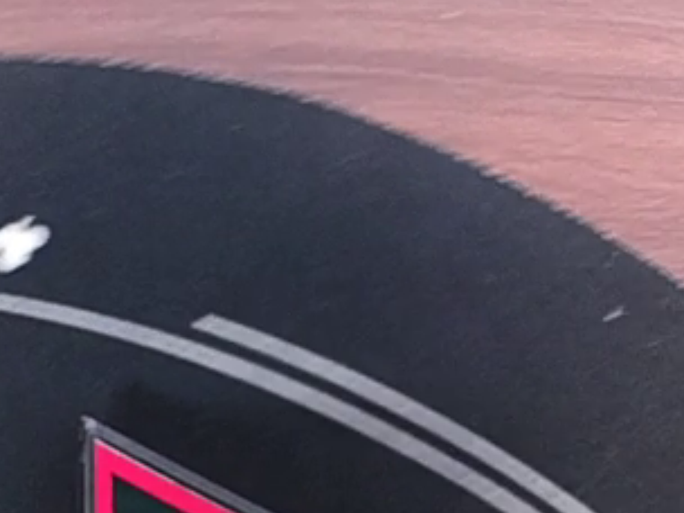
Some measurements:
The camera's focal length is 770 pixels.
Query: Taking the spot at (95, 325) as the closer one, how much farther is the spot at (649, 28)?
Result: ~4.7 cm.
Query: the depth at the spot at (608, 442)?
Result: ~11.5 cm.
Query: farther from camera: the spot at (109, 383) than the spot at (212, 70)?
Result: No.
